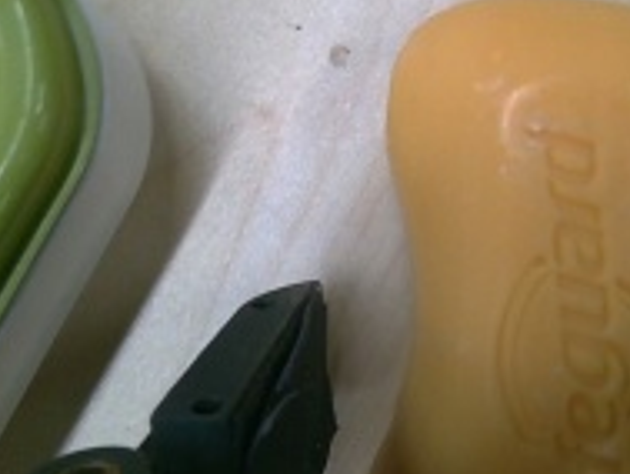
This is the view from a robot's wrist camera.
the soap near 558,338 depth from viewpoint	7 cm
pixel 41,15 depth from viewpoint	9 cm
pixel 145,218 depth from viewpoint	12 cm
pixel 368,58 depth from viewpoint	12 cm
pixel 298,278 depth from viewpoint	12 cm
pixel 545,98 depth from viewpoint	7 cm
